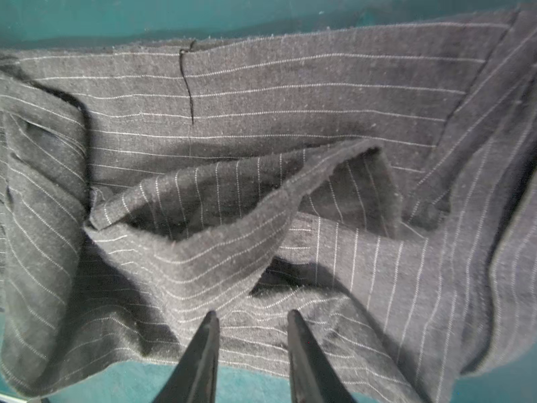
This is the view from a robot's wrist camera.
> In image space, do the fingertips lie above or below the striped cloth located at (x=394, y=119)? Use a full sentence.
In the picture, the fingertips are below the striped cloth located at (x=394, y=119).
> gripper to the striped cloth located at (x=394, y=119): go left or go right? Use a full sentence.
To bring the tool in line with the striped cloth, nudge it right.
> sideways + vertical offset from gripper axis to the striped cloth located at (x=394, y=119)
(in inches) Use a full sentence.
The sideways and vertical offset from the gripper's axis to the striped cloth located at (x=394, y=119) is 3.0 inches right and 2.7 inches up.
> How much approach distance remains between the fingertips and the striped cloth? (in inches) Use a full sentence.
Along the tool axis, the striped cloth sits beyond the tool tip by 2.1 inches.
